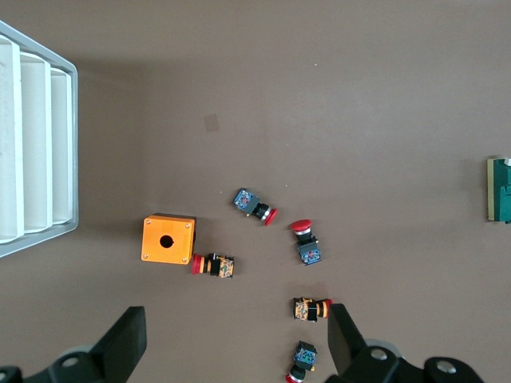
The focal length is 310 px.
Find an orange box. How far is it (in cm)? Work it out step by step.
Location: (169, 234)
Endpoints: (143, 236), (194, 241)
Apparent span = √((194 − 143)² + (241 − 236)²) = 51 px
Real span ≈ 8.3 cm
Depth = focal length × real span / apparent span = 310 × 8.3 / 51 = 50.5 cm
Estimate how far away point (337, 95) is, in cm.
56.6
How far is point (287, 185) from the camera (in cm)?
57.6
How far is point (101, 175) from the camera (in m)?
0.55
